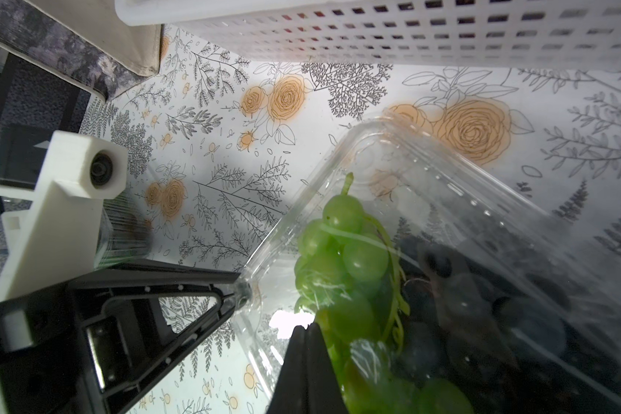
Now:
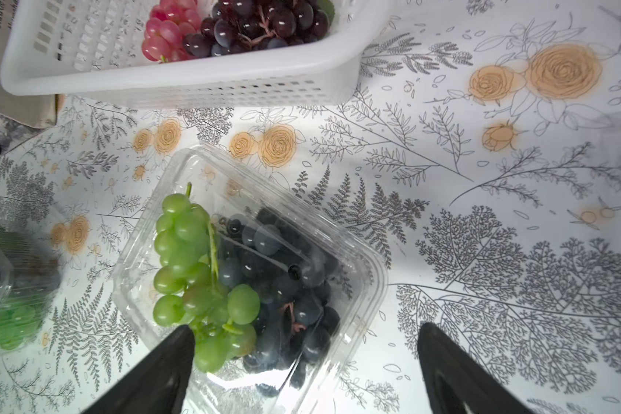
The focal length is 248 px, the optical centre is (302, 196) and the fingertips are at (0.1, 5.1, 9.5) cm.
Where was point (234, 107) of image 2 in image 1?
[394, 64]
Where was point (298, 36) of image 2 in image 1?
out of view
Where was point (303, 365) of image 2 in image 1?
out of view
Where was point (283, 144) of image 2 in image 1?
[483, 132]
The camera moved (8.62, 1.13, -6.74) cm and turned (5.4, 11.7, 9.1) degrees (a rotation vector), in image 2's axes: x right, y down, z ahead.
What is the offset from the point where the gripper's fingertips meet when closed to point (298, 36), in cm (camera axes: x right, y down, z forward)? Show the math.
Same point in image 1: out of view, so can't triangulate
Depth by eye: about 20.2 cm
Right of the camera: about -0.3 cm
Down from the camera: about -12.2 cm
From the fingertips = (right, down, depth) - fingertips = (-0.3, -12.2, 20.2) - (0.1, 5.1, 9.5) = (-0.4, -17.3, 10.7) cm
Would the fingertips close on that exact spot? no
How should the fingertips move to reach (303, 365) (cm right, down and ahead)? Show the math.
Same point in image 1: out of view, so can't triangulate
Depth by eye: about 16.2 cm
Right of the camera: about 0.1 cm
Down from the camera: about 10.3 cm
From the fingertips = (right, down, depth) - fingertips = (0.1, 10.3, 16.2) - (0.1, 5.1, 9.5) = (0.0, 5.2, 6.7) cm
Would the fingertips close on that exact spot? no
